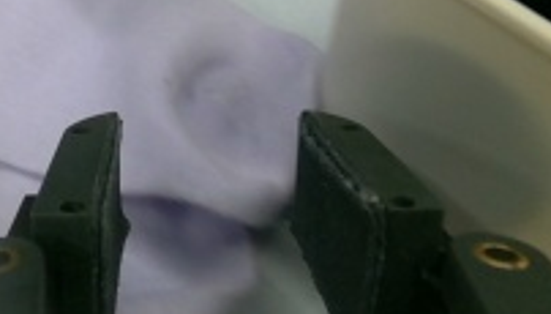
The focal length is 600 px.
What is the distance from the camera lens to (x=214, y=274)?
135 millimetres

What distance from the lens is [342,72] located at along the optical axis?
12.4cm

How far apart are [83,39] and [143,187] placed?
5.1 centimetres

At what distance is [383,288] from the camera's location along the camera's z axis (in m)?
0.07

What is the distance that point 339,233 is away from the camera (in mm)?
81

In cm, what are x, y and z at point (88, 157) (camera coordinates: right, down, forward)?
(-2.5, 0.0, 7.7)

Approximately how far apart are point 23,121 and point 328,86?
68 mm

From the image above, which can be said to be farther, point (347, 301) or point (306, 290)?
point (306, 290)

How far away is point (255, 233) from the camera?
0.14 meters

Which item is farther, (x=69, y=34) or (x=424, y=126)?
(x=69, y=34)

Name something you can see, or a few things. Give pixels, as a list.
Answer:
- sock [208,195]

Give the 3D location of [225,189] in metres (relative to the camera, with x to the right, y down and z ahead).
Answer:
(-0.010, 0.006, 0.112)

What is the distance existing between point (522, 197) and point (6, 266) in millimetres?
81

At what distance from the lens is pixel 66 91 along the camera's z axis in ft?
0.43

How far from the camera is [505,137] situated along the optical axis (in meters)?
0.10

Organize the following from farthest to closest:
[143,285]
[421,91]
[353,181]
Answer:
[143,285], [421,91], [353,181]

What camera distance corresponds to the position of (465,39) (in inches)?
3.59
